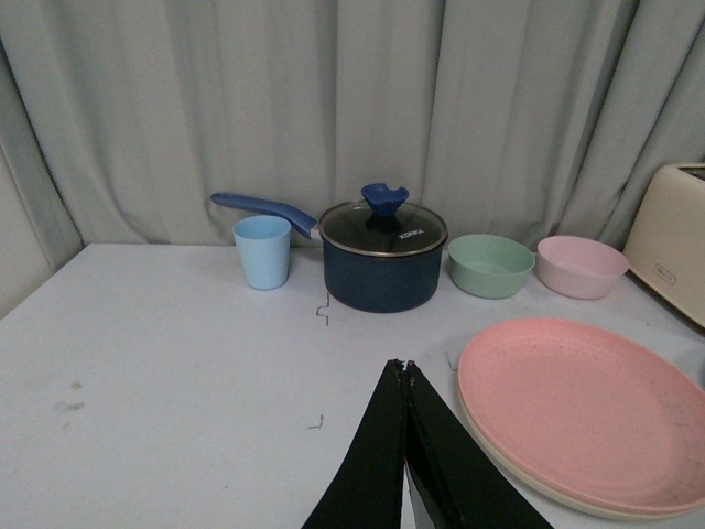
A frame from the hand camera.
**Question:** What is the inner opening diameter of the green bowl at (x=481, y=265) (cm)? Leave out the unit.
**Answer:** 11.2

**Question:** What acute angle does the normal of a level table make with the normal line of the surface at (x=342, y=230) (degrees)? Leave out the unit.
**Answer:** 2

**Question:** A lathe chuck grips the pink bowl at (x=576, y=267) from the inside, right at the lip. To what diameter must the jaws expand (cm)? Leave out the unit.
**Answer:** 11.2

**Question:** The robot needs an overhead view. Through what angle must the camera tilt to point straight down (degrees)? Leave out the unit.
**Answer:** 60

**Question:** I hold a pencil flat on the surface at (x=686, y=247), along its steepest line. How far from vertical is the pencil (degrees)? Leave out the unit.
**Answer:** 1

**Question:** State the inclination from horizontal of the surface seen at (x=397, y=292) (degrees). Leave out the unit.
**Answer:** 84

